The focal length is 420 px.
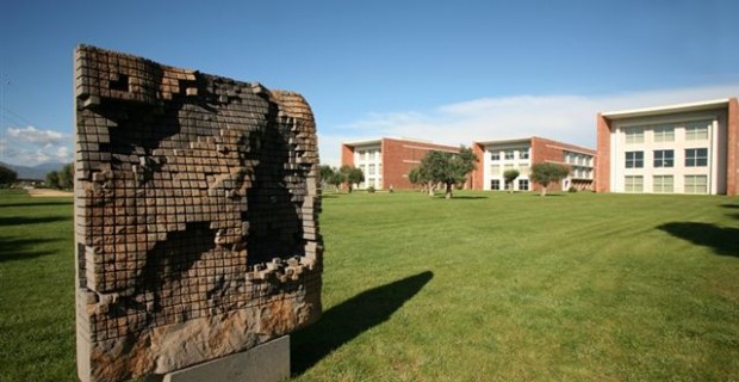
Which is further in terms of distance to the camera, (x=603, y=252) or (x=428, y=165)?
(x=428, y=165)

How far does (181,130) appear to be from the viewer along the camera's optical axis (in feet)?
13.5

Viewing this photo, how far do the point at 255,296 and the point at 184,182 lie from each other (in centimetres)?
144

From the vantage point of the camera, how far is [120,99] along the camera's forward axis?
360 cm

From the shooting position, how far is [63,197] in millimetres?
50656

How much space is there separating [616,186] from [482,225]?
50471mm

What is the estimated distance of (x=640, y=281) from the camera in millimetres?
9336

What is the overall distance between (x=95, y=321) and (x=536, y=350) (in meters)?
5.15

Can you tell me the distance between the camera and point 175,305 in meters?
3.95

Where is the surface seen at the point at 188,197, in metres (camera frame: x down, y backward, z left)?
(0.06, -3.98, 1.72)

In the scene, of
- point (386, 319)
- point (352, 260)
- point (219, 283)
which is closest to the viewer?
point (219, 283)

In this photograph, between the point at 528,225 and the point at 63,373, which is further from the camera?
the point at 528,225

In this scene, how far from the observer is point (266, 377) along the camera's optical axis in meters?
4.61

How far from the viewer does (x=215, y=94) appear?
4.40 metres

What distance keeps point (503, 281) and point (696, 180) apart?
2376 inches

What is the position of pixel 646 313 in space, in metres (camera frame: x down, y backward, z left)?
(2.09, -7.12, -4.73)

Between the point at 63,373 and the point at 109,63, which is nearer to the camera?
the point at 109,63

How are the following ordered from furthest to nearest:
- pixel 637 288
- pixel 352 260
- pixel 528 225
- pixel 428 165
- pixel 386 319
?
pixel 428 165 > pixel 528 225 > pixel 352 260 > pixel 637 288 > pixel 386 319

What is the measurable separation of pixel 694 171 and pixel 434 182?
3513 cm

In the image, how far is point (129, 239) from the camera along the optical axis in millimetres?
3617

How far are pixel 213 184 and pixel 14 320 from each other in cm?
506

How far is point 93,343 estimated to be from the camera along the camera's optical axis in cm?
345

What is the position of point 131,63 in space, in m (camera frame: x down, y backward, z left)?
(-1.13, -3.70, 2.11)
